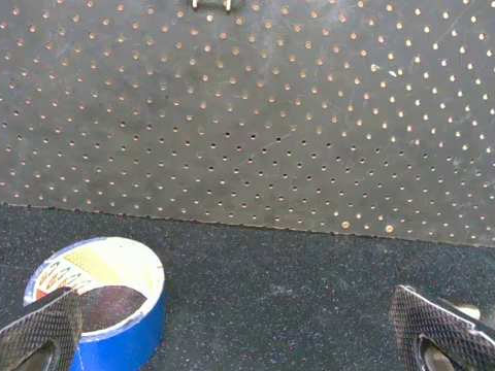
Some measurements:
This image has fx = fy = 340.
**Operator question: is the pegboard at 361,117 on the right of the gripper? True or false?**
True.

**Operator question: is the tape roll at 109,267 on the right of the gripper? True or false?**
False.

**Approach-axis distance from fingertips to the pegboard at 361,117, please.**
Around 0.251 m.

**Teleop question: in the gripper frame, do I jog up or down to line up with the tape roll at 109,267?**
Down.

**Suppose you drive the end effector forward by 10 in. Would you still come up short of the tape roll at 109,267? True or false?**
False.

